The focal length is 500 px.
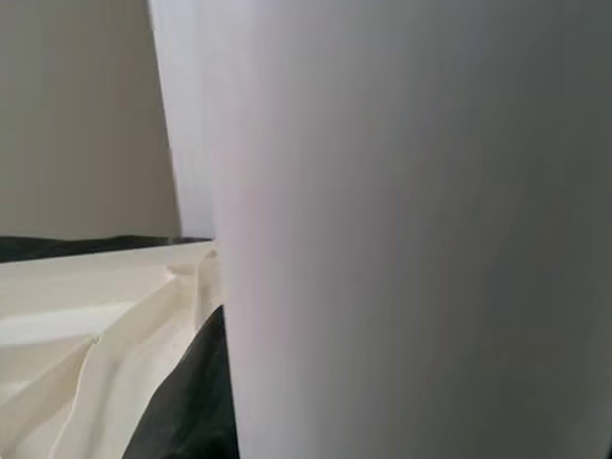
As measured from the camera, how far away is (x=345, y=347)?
5.1cm

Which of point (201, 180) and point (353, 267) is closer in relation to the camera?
point (353, 267)

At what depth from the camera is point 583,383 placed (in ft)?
0.17

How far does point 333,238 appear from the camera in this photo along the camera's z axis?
48 mm

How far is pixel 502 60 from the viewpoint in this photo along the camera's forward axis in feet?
0.13

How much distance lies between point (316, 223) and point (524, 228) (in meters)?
0.02

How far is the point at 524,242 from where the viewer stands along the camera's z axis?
0.04m

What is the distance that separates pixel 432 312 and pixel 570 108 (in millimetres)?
22

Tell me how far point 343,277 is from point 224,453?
0.03m

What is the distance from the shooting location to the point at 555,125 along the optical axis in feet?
0.14

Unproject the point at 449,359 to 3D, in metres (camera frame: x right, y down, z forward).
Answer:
(0.015, 0.013, 0.049)

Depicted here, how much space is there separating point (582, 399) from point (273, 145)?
0.04 metres

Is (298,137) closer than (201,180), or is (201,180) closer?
(298,137)

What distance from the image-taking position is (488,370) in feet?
0.16

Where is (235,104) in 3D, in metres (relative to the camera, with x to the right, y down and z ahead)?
(-0.007, -0.013, 0.051)

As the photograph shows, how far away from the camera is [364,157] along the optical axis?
0.146 feet

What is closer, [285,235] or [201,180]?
[285,235]

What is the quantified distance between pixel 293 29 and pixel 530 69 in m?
0.02

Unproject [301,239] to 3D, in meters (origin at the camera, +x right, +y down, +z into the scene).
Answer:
(0.000, 0.001, 0.049)

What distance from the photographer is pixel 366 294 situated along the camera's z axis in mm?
48
